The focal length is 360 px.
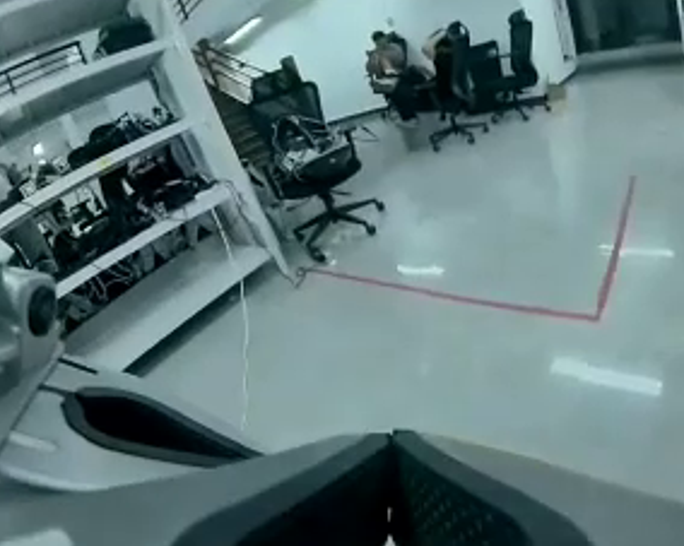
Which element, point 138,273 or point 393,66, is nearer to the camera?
point 138,273

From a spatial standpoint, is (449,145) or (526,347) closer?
(526,347)

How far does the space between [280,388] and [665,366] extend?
4.186ft

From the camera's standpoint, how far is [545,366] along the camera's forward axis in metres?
0.956

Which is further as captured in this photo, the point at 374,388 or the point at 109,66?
the point at 109,66

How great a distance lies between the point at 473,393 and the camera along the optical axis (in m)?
0.995

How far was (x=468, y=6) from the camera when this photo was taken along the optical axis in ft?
12.020

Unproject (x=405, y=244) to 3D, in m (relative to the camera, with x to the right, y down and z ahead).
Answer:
(0.347, -0.159, 1.968)

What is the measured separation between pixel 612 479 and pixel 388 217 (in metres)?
1.971

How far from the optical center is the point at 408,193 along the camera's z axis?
2.645m

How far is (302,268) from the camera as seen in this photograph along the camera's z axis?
7.185 feet

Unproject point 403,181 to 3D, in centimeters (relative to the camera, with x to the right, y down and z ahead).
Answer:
(50.1, -76.3, 293.6)

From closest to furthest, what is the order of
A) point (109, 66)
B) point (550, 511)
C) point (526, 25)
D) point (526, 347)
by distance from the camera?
point (550, 511) < point (526, 347) < point (109, 66) < point (526, 25)

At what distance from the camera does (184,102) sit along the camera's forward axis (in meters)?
2.013

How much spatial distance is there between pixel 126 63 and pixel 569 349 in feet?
7.232

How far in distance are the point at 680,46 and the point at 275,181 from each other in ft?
19.975

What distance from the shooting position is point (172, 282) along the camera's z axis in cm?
218.4

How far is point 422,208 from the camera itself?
2.302 metres

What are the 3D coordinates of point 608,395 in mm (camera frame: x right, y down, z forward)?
(687, 335, 783)

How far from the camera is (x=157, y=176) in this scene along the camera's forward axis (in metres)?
3.180

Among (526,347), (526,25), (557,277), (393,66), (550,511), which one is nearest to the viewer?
(550,511)

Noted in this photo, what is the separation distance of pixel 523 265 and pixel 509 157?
156.6cm

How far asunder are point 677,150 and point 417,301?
6.598 ft
